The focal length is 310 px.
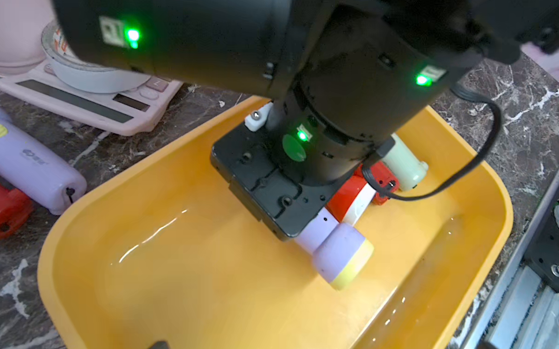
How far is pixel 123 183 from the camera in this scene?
0.25 meters

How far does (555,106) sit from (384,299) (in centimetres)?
45.3

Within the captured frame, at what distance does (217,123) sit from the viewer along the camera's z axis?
0.28 meters

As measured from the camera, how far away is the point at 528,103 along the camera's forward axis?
45.5 cm

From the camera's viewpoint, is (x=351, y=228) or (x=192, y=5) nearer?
(x=192, y=5)

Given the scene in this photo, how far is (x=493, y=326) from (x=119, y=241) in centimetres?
37.2

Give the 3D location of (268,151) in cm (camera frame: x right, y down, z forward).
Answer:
(-0.5, -1.2, 18.2)

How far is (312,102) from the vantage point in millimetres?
127

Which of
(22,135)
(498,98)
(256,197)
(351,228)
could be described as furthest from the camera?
(498,98)

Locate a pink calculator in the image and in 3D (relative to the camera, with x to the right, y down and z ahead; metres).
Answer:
[93,101], at (-0.171, -0.064, 0.321)

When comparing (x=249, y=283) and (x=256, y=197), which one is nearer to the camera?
(x=256, y=197)

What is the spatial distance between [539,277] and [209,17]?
1.415 ft

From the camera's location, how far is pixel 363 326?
0.28 metres

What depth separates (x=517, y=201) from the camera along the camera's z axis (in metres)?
0.37

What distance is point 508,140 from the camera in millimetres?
414

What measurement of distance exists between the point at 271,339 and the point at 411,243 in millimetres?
171

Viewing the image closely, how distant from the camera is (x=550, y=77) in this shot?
19.54 inches

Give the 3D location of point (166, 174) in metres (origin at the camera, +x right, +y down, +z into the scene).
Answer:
(-0.089, 0.000, 0.270)
